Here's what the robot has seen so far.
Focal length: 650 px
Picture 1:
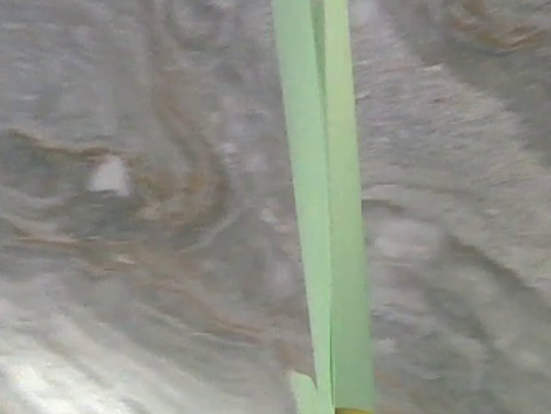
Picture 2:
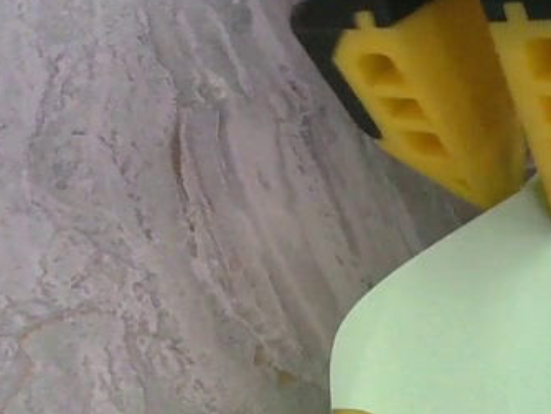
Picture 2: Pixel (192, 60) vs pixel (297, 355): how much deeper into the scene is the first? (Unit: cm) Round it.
3 centimetres
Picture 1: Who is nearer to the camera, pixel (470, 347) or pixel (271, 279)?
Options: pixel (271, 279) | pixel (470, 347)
pixel (470, 347)
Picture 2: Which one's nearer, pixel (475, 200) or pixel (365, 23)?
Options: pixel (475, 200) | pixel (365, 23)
pixel (365, 23)
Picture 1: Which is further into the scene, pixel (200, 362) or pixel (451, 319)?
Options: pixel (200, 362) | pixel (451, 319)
pixel (200, 362)
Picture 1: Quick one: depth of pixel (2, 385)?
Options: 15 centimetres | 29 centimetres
29 centimetres
